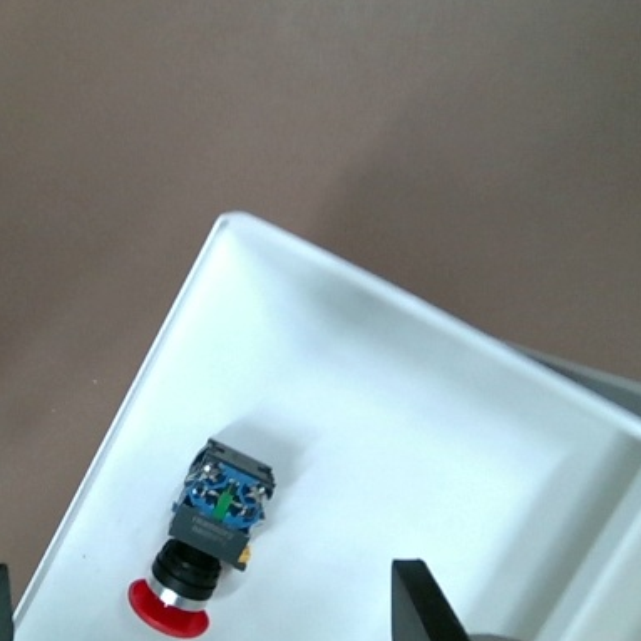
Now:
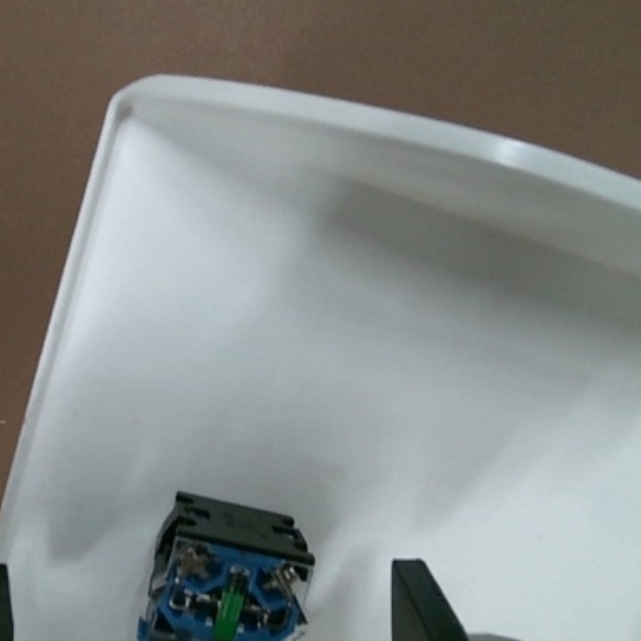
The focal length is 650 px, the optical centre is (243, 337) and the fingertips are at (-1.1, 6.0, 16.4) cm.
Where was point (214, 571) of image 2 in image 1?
[220, 479]
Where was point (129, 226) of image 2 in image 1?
[215, 289]
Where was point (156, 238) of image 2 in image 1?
[228, 297]
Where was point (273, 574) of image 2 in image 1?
[252, 489]
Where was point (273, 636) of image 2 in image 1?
[245, 522]
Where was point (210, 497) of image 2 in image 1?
[226, 445]
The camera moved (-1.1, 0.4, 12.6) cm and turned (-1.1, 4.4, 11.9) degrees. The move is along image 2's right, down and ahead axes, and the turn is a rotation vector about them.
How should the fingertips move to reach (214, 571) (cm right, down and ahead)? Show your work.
In image 1: (220, 479)
Lens distortion: small
Corrected for the turn = (220, 479) rotated by (1.1, -4.4, -11.9) degrees = (199, 473)
Parallax in y = 473 - 571 = -98 px
Pixels from centre = 473 - 337 = 136 px
Depth = (focal length * move down - pixels from centre * move ahead) / parallax = (650 * 0.4 - 136 * 12.6) / (-98) = (260 - 1713.6) / (-98) = -1453.6 / (-98) = 14.8 cm
Right of the camera = (x - centre x) * depth / focal length = (214 - 243) * 14.8 / 650 = -0.7 cm
Down from the camera = (y - centre y) * depth / focal length = (571 - 337) * 14.8 / 650 = 5.3 cm
Offset = (right, down, depth) - fingertips = (-0.7, 5.3, 14.8) - (-1.1, 6.0, 16.4) = (0.4, -0.7, -1.6) cm
Between the fingers? yes
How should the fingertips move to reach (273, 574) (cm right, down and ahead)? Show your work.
In image 1: (252, 489)
Lens distortion: small
Corrected for the turn = (252, 489) rotated by (1.1, -4.4, -11.9) degrees = (232, 476)
Parallax in y = 476 - 574 = -98 px
Pixels from centre = 476 - 337 = 139 px
Depth = (focal length * move down - pixels from centre * move ahead) / parallax = (650 * 0.4 - 139 * 12.6) / (-98) = (260 - 1751.4) / (-98) = -1491.4 / (-98) = 15.2 cm
Right of the camera = (x - centre x) * depth / focal length = (273 - 243) * 15.2 / 650 = 0.7 cm
Down from the camera = (y - centre y) * depth / focal length = (574 - 337) * 15.2 / 650 = 5.5 cm
Offset = (right, down, depth) - fingertips = (0.7, 5.5, 15.2) - (-1.1, 6.0, 16.4) = (1.8, -0.5, -1.2) cm
Between the fingers? yes
